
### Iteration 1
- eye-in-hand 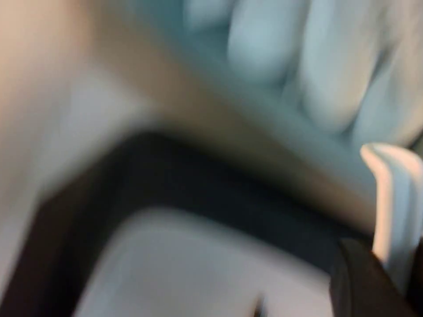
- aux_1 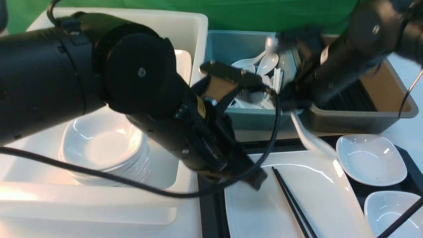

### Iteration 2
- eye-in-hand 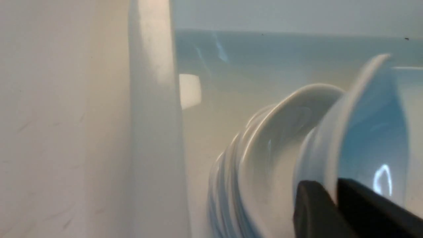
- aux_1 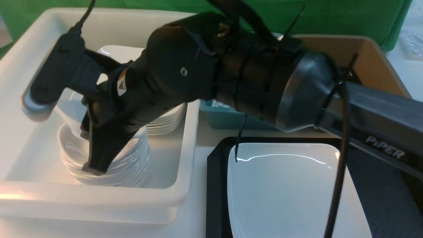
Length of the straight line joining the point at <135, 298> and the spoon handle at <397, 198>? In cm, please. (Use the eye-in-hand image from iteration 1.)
21.1 cm
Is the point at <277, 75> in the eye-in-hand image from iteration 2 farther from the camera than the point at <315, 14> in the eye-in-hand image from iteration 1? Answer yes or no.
Yes
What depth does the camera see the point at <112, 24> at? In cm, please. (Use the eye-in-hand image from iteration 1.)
28.2 cm
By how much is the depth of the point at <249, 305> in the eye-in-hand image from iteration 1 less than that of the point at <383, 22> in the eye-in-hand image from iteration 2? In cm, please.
16.4 cm
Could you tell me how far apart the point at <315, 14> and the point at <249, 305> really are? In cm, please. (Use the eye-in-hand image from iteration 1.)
19.0 cm
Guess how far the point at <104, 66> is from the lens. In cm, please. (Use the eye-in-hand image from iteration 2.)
34.2 cm
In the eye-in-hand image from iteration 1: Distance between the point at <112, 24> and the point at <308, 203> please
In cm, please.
18.2 cm
